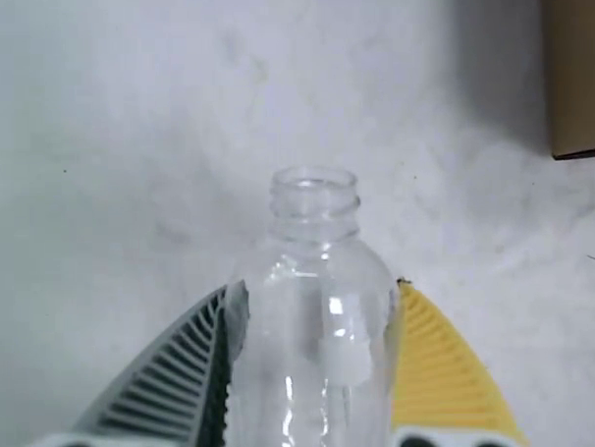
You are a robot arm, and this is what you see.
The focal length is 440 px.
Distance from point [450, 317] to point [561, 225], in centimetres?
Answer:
Close to 5.8 cm.
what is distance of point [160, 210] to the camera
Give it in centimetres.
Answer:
20.2 cm.
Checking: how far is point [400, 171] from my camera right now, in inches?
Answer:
About 7.4 in from the camera.
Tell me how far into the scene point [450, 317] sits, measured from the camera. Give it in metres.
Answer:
Point [450, 317] sits about 0.189 m away.
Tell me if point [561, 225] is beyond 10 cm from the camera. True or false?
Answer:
true
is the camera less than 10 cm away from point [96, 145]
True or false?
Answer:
false
